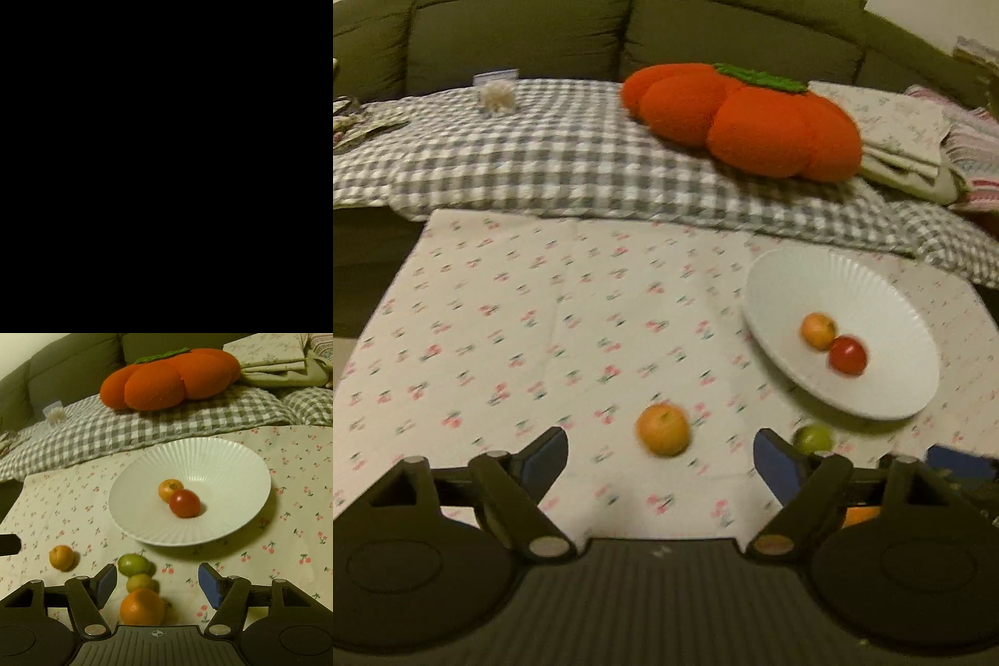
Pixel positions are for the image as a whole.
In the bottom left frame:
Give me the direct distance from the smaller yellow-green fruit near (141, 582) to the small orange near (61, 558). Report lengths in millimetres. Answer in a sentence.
Going straight from the smaller yellow-green fruit near (141, 582) to the small orange near (61, 558) covers 126 millimetres.

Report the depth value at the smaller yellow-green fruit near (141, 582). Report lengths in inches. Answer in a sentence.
Looking through the camera, the smaller yellow-green fruit near (141, 582) is about 7.8 inches away.

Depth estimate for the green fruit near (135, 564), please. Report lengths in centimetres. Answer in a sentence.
The camera is separated from the green fruit near (135, 564) by 21.6 centimetres.

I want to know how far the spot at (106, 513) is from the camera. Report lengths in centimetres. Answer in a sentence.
In camera coordinates, the spot at (106, 513) has a depth of 31.7 centimetres.

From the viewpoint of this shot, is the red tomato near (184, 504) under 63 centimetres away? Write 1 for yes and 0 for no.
1

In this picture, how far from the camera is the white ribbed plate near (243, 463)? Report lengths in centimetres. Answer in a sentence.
The camera sees the white ribbed plate near (243, 463) at a depth of 28.2 centimetres.

